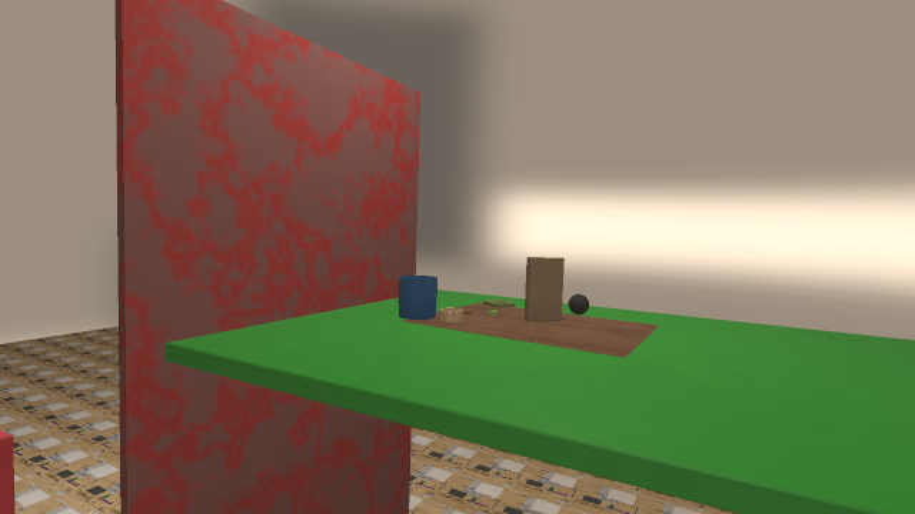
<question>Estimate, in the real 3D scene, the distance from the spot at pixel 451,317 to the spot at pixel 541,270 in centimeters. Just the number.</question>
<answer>21.0</answer>
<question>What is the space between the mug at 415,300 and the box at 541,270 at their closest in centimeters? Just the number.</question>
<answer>18.4</answer>
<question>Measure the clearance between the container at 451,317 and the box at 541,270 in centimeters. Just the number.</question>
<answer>13.1</answer>
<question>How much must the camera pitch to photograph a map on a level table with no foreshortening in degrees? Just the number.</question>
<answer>86</answer>
